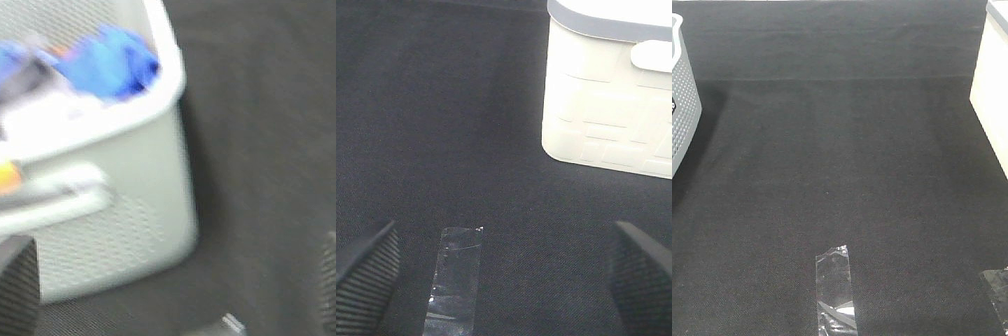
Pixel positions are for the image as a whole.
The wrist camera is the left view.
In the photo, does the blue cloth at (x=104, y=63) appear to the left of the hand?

yep

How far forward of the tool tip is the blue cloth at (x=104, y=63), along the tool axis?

Close to 425 mm.

